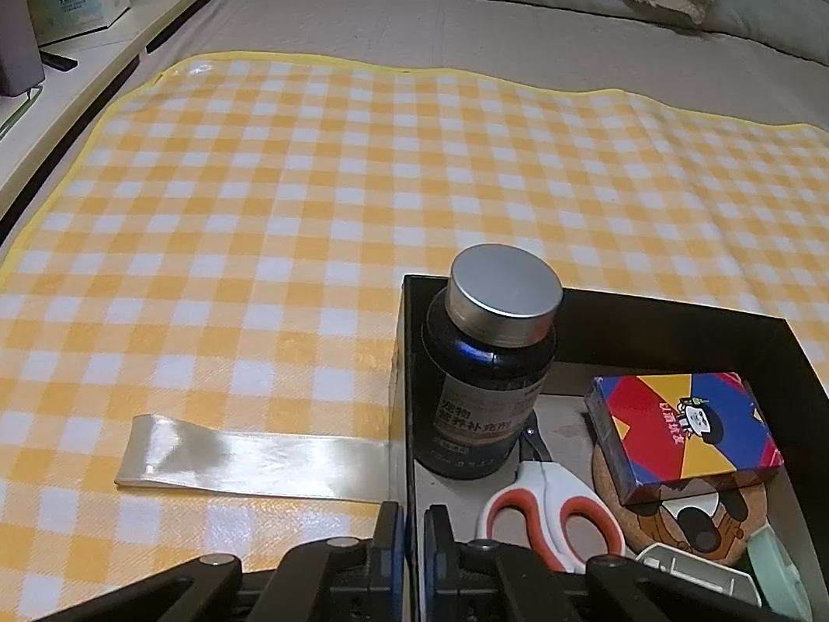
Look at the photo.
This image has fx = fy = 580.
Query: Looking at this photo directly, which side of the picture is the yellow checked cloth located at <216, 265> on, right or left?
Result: left
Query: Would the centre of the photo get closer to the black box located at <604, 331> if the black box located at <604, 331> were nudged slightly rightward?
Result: no
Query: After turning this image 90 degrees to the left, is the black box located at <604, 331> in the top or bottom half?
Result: top
